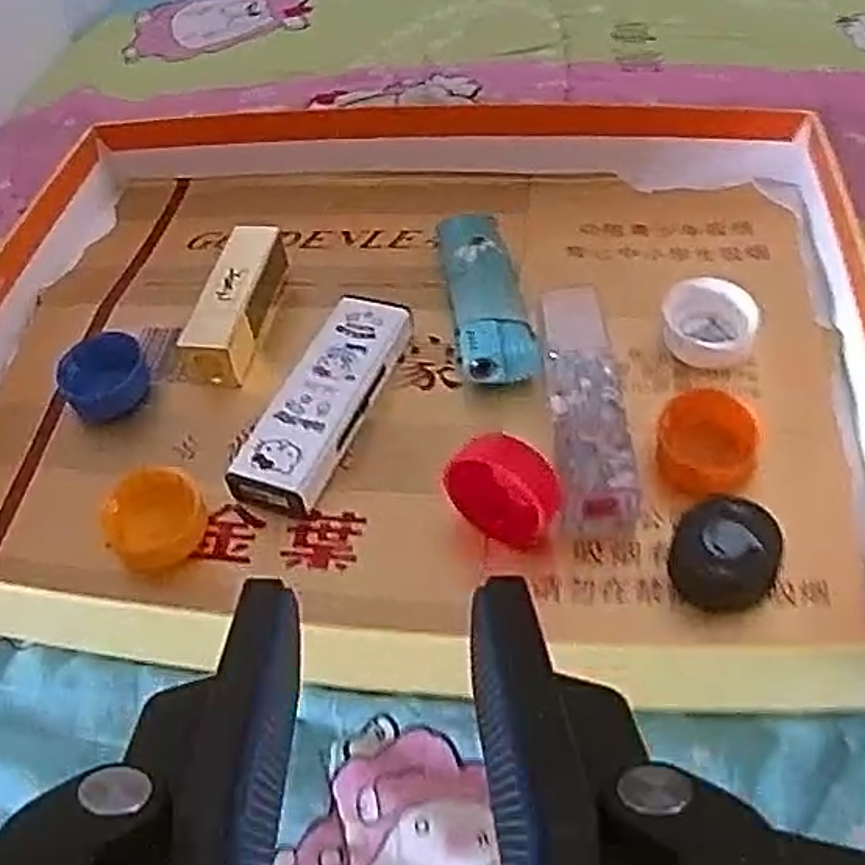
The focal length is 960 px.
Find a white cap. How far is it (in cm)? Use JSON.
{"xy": [712, 319], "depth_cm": 29.9}
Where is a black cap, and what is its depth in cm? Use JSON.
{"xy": [728, 553], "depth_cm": 22.7}
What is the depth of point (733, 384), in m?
0.283
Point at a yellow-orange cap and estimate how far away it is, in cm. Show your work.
Pixel: (155, 519)
Opposite edges: (116, 559), (195, 479)
Size in pixels = sqrt((195 - 116)^2 + (559 - 479)^2) = 112 px
Real size: about 3.2 cm
Distance = focal length * real size / size in pixels = 960 * 3.2 / 112 = 27.4 cm
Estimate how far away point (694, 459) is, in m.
0.261
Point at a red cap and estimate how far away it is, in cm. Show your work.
Pixel: (501, 491)
Opposite edges: (462, 448), (550, 535)
Size in pixels = sqrt((550 - 462)^2 + (535 - 448)^2) = 124 px
Real size: about 3.2 cm
Distance = focal length * real size / size in pixels = 960 * 3.2 / 124 = 24.8 cm
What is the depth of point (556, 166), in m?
0.371
